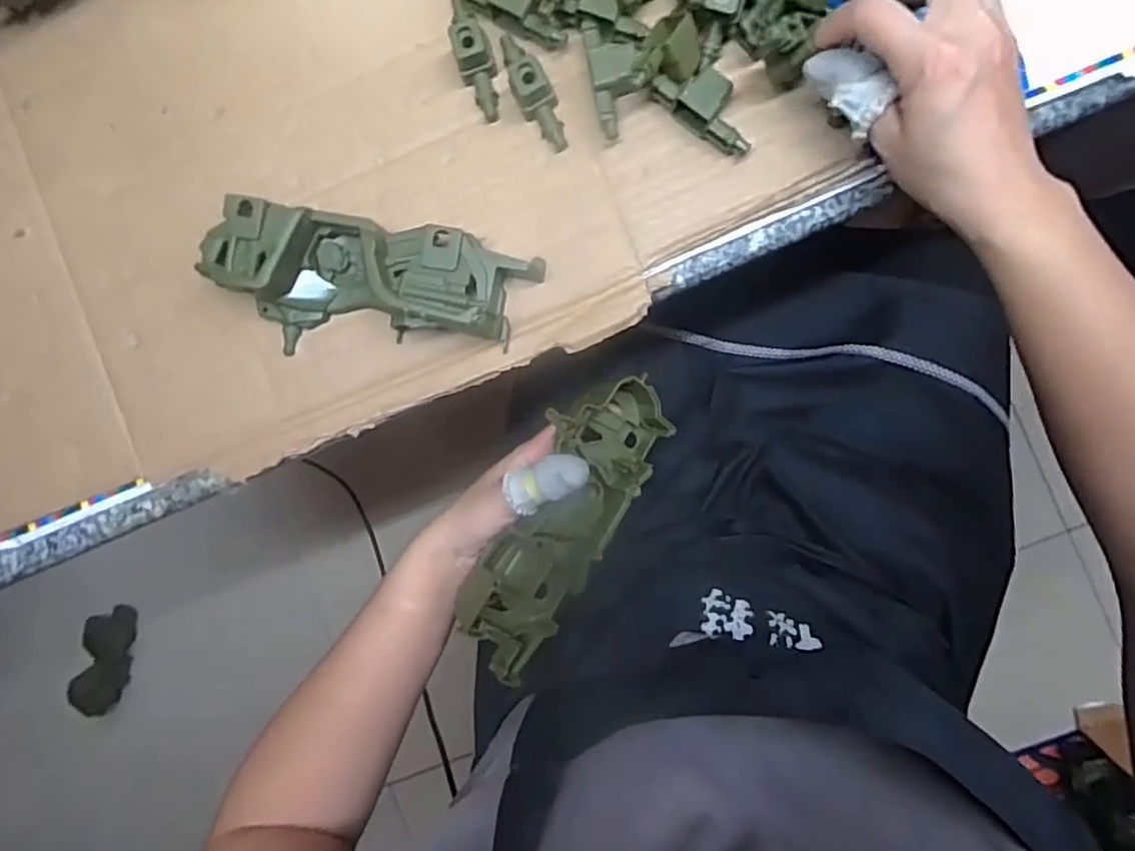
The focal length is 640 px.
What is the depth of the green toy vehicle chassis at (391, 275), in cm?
35.2
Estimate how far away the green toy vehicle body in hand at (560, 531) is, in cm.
39.0
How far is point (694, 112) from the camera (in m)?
0.329
